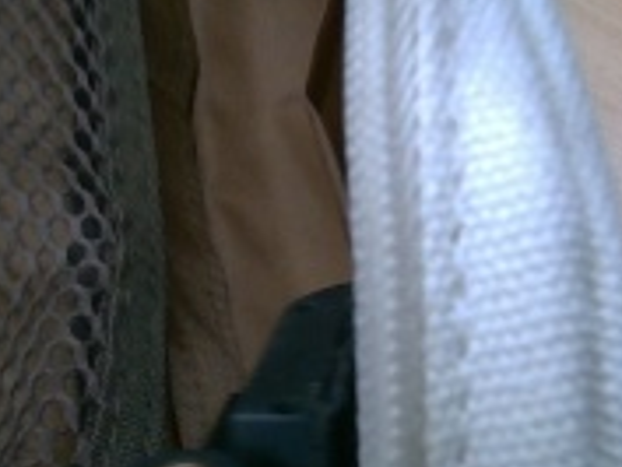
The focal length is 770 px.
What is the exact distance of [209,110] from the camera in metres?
0.19

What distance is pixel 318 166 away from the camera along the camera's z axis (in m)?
0.17

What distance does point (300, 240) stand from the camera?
16.4 cm

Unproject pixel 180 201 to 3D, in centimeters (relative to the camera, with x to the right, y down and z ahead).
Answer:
(-2.8, -0.7, 17.6)

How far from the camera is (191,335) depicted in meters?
0.16

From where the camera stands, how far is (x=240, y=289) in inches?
6.42

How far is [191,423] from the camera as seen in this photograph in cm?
14.6

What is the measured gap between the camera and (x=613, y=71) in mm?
169

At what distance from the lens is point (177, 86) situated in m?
0.19

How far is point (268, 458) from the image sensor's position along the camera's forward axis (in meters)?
0.07
